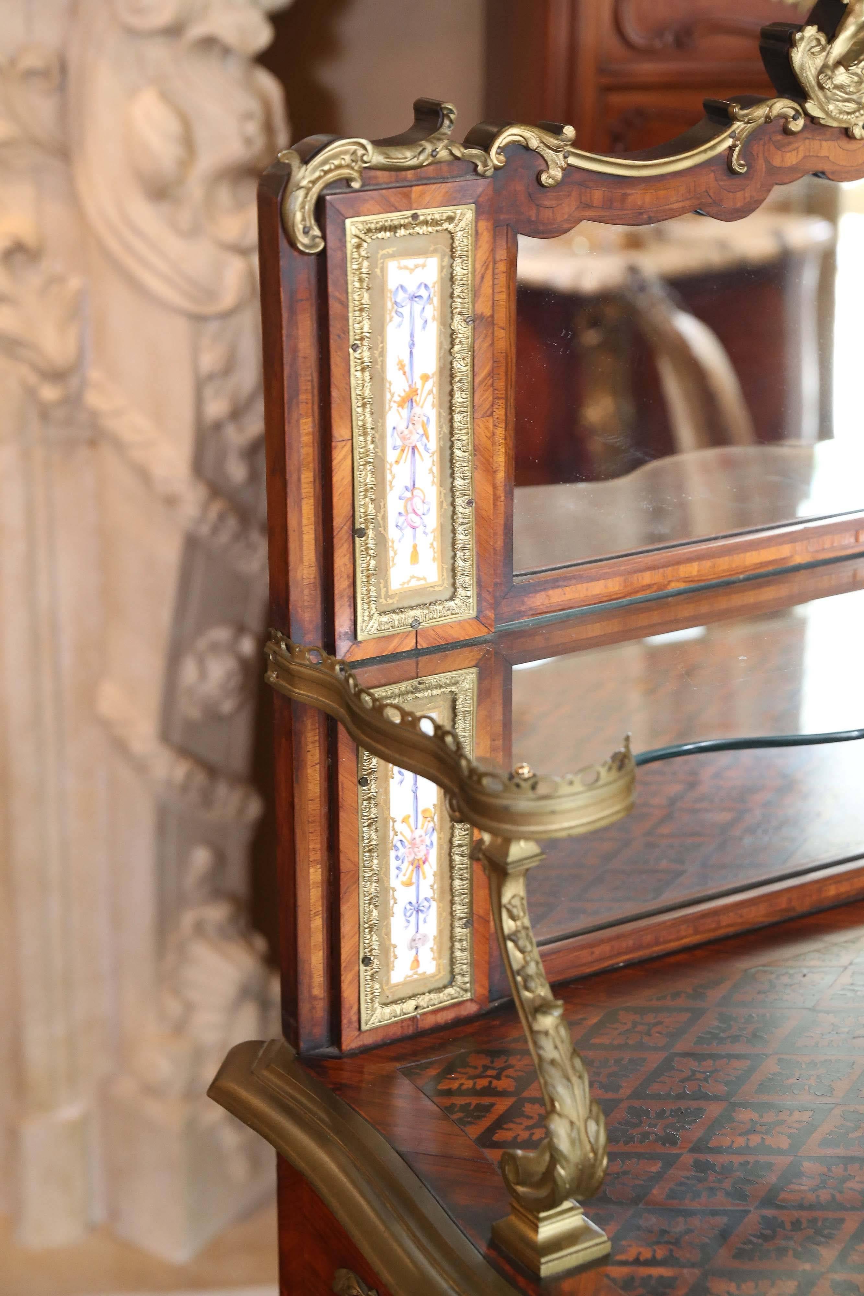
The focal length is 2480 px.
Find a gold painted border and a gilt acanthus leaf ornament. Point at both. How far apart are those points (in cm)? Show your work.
Gold painted border: at (365, 420), depth ≈ 110.5 cm
Gilt acanthus leaf ornament: at (367, 160), depth ≈ 105.8 cm
Gap in the image plane ≈ 10.7 cm
Depth gap = 110.5 − 105.8 = 4.7 cm
Total distance = √(gap in the image plane² + depth gap²) = √(10.7² + 4.7²) = 11.7 cm
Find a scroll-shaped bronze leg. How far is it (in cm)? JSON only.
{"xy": [561, 1084], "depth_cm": 101.9}
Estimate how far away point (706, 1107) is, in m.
1.147
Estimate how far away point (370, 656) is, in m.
1.141
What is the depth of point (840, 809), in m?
1.390
